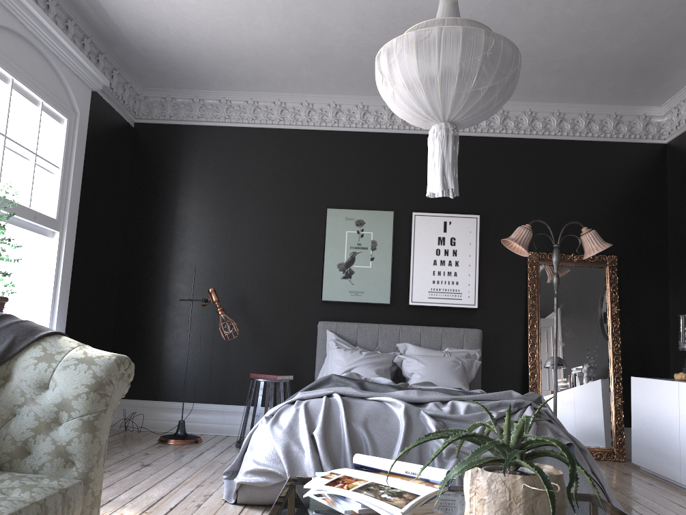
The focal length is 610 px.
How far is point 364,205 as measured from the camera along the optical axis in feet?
22.8

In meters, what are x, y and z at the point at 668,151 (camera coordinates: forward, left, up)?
(6.89, -3.70, 1.20)

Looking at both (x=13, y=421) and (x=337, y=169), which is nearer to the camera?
(x=13, y=421)

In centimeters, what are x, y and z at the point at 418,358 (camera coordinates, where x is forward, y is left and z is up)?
(607, -76, -102)

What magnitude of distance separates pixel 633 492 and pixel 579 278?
255 cm

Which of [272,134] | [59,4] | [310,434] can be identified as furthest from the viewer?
[272,134]

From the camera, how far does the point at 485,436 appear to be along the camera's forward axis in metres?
1.49

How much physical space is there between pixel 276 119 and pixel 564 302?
3.86 m

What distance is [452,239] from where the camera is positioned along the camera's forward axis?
6.81m

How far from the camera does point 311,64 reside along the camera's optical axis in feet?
20.7

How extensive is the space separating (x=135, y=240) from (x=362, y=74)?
3.17 meters

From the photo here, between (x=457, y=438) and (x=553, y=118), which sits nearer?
(x=457, y=438)

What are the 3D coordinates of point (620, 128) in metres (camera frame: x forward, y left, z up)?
(6.94, -3.18, 1.47)

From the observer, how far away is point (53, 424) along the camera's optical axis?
264 centimetres

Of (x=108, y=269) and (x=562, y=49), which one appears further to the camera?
(x=108, y=269)

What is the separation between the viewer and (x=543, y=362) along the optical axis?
6502mm

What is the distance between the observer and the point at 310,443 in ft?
12.3

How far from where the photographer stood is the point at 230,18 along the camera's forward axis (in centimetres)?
550

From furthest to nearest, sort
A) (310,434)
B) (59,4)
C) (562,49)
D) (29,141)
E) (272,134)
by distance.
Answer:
(272,134) > (562,49) > (59,4) > (29,141) > (310,434)

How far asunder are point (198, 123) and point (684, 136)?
5.42 m

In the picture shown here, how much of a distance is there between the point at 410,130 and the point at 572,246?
225 cm

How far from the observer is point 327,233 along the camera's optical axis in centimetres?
686

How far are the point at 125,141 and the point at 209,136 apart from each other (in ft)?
3.09
